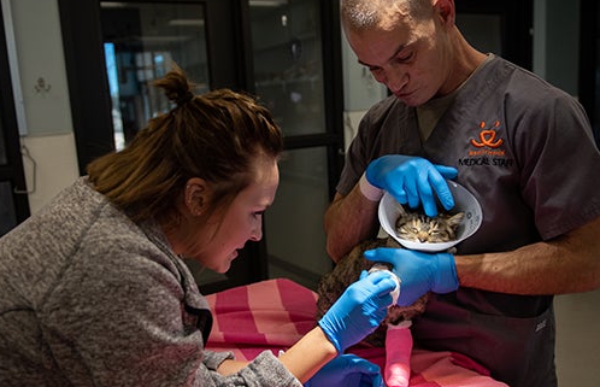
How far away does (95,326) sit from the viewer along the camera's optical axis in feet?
2.61

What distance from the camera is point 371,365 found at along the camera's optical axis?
111 centimetres

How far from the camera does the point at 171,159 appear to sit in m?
0.93

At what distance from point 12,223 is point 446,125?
2.21 metres

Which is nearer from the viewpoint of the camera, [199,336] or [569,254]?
[199,336]

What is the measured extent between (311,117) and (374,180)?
7.12ft

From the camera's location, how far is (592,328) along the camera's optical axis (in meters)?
3.10

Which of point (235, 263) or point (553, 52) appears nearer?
point (235, 263)

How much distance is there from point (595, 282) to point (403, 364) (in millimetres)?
438

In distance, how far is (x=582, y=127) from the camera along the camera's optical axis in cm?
113

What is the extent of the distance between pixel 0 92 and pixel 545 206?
2.32 metres

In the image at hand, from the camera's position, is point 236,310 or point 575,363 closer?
point 236,310

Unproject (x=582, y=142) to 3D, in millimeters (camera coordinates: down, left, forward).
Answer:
(-101, -564, 1120)

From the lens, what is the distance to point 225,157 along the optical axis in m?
0.95

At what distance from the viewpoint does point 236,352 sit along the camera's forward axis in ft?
4.63

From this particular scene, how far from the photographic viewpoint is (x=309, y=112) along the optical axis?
344 cm

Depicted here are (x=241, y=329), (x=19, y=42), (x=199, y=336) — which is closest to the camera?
(x=199, y=336)

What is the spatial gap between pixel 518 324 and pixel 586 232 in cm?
25

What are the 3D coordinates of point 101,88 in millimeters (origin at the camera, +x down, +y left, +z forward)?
(-515, 975, 2777)

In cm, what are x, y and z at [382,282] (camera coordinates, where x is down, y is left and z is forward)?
(17, -16, 108)

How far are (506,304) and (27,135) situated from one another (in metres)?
2.19

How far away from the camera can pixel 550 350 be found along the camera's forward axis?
132 cm

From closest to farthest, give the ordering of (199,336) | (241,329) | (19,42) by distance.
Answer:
(199,336) → (241,329) → (19,42)
